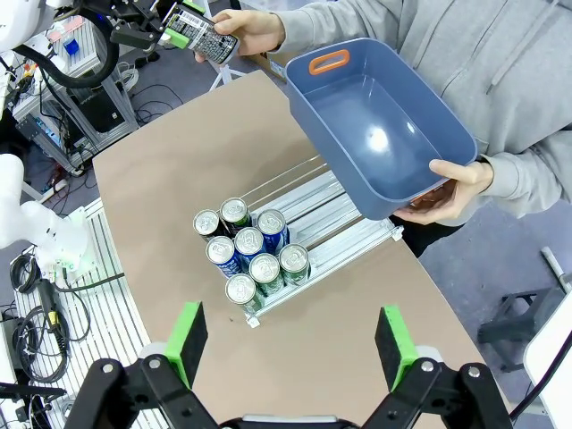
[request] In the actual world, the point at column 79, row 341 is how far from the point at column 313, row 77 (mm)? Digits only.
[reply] 919
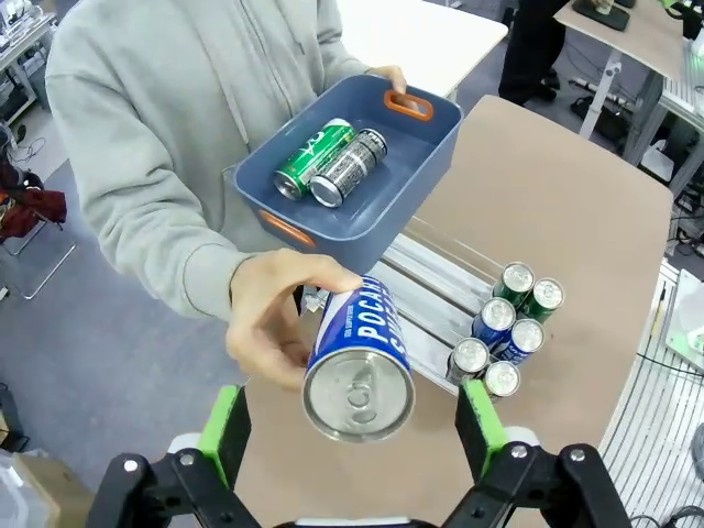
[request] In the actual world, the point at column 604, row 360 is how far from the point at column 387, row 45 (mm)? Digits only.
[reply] 1088
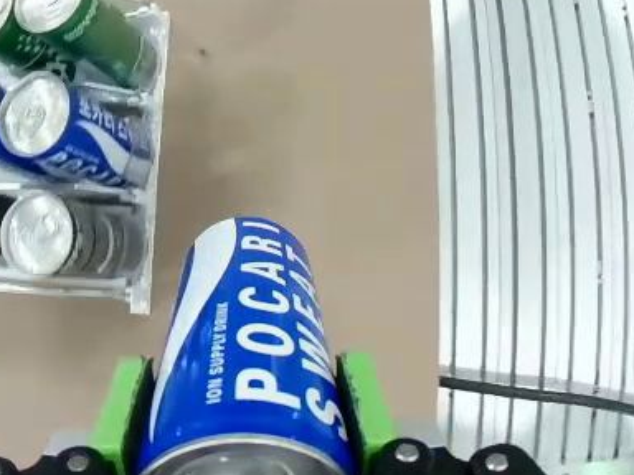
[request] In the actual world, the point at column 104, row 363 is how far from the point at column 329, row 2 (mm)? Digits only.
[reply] 346
